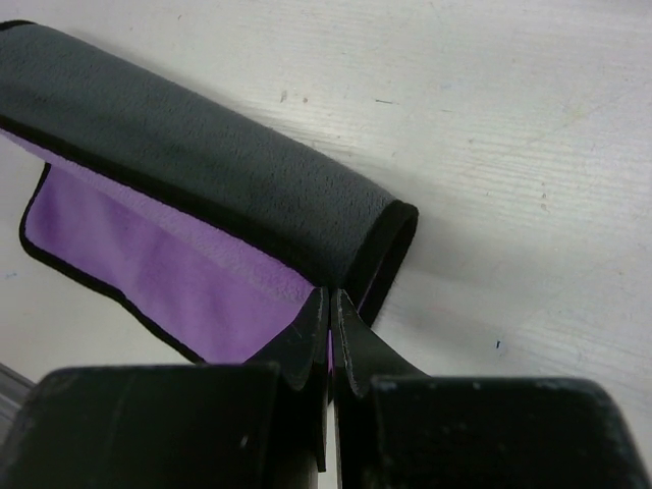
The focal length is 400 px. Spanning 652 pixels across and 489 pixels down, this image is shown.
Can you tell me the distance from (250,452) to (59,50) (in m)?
0.323

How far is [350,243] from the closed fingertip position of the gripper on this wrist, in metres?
0.045

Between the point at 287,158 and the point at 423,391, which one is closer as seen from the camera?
the point at 423,391

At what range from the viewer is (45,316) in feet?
1.082

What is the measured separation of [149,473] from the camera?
0.096ft

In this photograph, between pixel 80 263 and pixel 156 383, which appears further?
pixel 80 263

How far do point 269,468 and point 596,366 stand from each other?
199 mm

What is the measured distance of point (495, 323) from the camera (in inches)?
7.93

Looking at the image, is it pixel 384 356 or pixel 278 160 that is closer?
pixel 384 356

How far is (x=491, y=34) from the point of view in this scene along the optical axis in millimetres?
197

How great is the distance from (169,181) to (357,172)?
0.101 meters

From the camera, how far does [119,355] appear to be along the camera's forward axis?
0.300 m

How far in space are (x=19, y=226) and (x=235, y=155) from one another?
22.7 cm

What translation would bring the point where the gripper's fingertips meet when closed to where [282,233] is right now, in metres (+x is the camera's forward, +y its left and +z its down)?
(0.046, 0.024, -0.026)

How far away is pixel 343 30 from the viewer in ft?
0.737

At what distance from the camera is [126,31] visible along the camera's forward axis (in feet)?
0.933

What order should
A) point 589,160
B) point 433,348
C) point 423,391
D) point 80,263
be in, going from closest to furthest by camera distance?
1. point 423,391
2. point 589,160
3. point 433,348
4. point 80,263

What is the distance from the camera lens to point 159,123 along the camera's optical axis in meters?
0.230

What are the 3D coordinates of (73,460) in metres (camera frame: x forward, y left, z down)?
(0.030, 0.020, 0.016)

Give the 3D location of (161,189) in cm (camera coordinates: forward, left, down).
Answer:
(20.8, 9.0, -3.2)

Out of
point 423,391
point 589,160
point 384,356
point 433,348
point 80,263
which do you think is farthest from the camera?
point 80,263

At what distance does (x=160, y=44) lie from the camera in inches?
10.76

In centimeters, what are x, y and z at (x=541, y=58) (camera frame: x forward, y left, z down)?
(18.9, -9.9, -9.2)

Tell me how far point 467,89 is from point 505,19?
0.119 ft

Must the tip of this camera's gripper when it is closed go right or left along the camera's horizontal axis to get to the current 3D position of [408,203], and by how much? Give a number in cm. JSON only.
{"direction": "right", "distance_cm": 3.7}

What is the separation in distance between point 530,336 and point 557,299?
23 mm

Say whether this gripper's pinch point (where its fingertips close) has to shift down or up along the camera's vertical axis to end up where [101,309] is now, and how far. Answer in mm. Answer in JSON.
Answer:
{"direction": "down", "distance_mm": 27}
